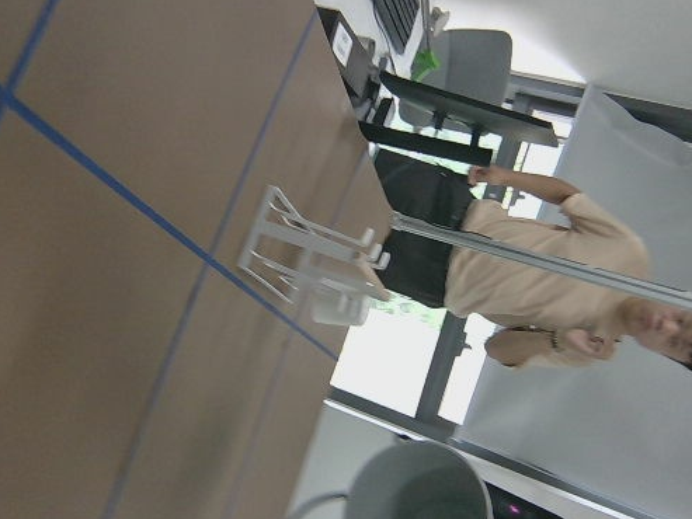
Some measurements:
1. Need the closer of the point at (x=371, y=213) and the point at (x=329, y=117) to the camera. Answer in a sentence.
That would be the point at (x=329, y=117).
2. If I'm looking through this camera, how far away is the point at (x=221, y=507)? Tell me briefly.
Roughly 45.3 in.
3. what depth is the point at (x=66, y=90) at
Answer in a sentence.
The depth is 21.7 in.
